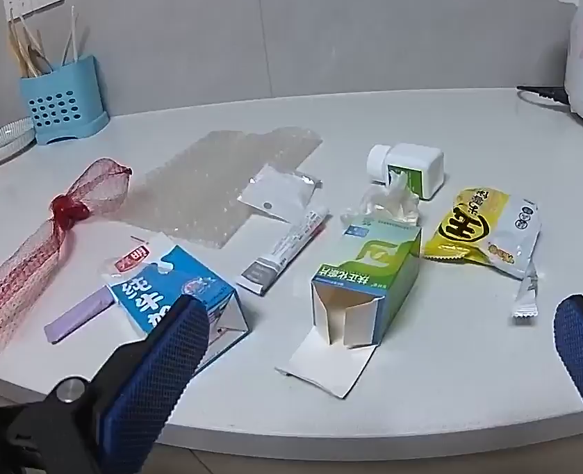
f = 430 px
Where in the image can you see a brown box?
brown box not found
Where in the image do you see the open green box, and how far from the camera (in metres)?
367,285, 0.247 m
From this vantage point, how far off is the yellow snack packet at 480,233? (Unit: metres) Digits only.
0.312
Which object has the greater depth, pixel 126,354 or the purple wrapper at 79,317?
purple wrapper at 79,317
